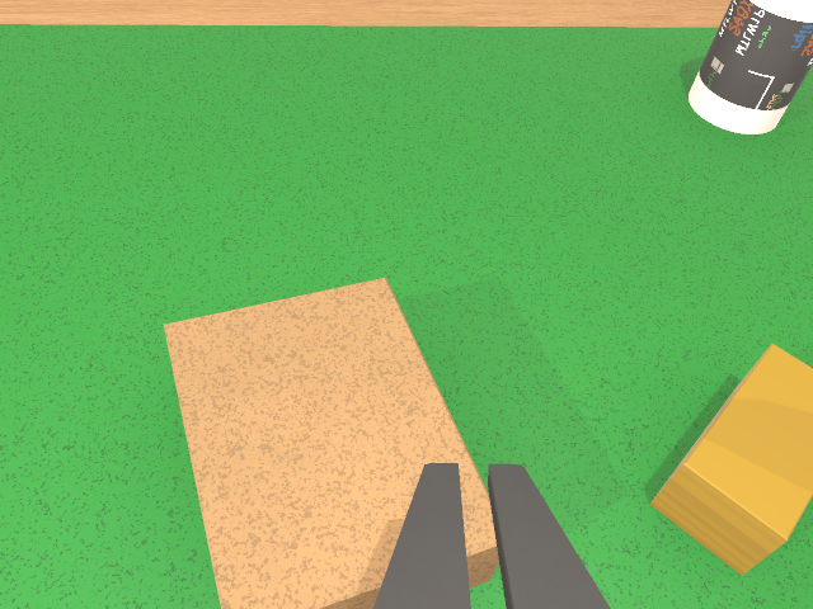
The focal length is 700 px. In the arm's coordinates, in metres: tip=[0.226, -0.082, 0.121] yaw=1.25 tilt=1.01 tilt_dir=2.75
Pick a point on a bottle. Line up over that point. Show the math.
Bottle: pixel (755, 65)
Going straight down, the gripper lands at: (439, 566)
Gap right in the image ~ 0.157 m
Gap up in the image ~ 0.251 m
Image right, in the arm's axes = (cos(yaw), sin(yaw)) = (cos(1.25), sin(1.25)) = (0.315, 0.949)
Image up, in the arm's axes = (-sin(yaw), cos(yaw)) = (-0.949, 0.315)
Move = gap right * image right + gap up * image up = 0.157 * (0.315, 0.949) + 0.251 * (-0.949, 0.315) = (-0.189, 0.228) m
New position = tip + move = (0.226, -0.082) + (-0.189, 0.228) = (0.037, 0.146) m
Length of the move = sqrt((-0.189)**2 + 0.228**2) = 0.296 m
Lined up already (within 0.02 m)? 0.296 >= 0.02, so no
